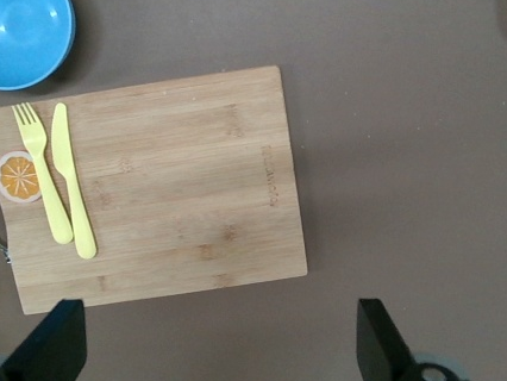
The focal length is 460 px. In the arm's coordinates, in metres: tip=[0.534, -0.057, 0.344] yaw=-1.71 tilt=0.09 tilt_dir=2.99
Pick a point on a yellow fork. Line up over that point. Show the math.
Yellow fork: at (29, 124)
Spot straight below the gripper: (242, 137)
Error right in the picture ≈ -0.225 m
Error up in the picture ≈ 0.019 m
Picture right, in the arm's axes = (cos(yaw), sin(yaw)) = (cos(-1.71), sin(-1.71)) = (-0.139, -0.990)
Picture up, in the arm's axes = (-sin(yaw), cos(yaw)) = (0.990, -0.139)
Move = error right · picture right + error up · picture up = -0.225 · (-0.139, -0.990) + 0.019 · (0.990, -0.139) = (0.050, 0.220) m
Target = tip + move = (0.534, -0.057) + (0.050, 0.220) = (0.584, 0.163) m
Distance to move = √(0.050² + 0.220²) = 0.226 m
Lined up to begin with (within 0.02 m)? 0.226 ≥ 0.02, so no
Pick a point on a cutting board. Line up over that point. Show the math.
Cutting board: at (185, 160)
Spot straight below the gripper: (242, 137)
Error right in the picture ≈ -0.062 m
Error up in the picture ≈ -0.023 m
Picture right, in the arm's axes = (cos(yaw), sin(yaw)) = (cos(-1.71), sin(-1.71)) = (-0.139, -0.990)
Picture up, in the arm's axes = (-sin(yaw), cos(yaw)) = (0.990, -0.139)
Move = error right · picture right + error up · picture up = -0.062 · (-0.139, -0.990) + (-0.023) · (0.990, -0.139) = (-0.014, 0.065) m
Target = tip + move = (0.534, -0.057) + (-0.014, 0.065) = (0.520, 0.008) m
Distance to move = √((-0.014)² + 0.065²) = 0.066 m
Lined up to begin with (within 0.02 m)? 0.066 ≥ 0.02, so no
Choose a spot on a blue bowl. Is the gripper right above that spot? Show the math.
Blue bowl: at (2, 19)
Spot straight below the gripper: (242, 137)
Error right in the picture ≈ -0.245 m
Error up in the picture ≈ 0.127 m
Picture right, in the arm's axes = (cos(yaw), sin(yaw)) = (cos(-1.71), sin(-1.71)) = (-0.139, -0.990)
Picture up, in the arm's axes = (-sin(yaw), cos(yaw)) = (0.990, -0.139)
Move = error right · picture right + error up · picture up = -0.245 · (-0.139, -0.990) + 0.127 · (0.990, -0.139) = (0.160, 0.225) m
Target = tip + move = (0.534, -0.057) + (0.160, 0.225) = (0.694, 0.168) m
Distance to move = √(0.160² + 0.225²) = 0.276 m
Lined up (within 0.02 m)? 0.276 ≥ 0.02, so no
